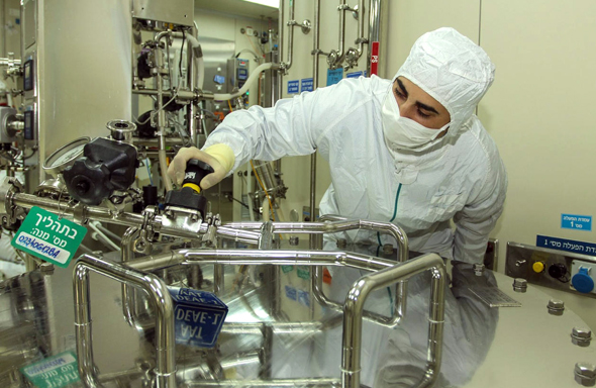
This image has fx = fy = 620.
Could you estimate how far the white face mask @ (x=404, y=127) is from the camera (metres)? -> 1.37 m
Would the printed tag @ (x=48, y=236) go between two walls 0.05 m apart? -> no
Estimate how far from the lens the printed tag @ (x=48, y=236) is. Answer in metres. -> 1.10 m
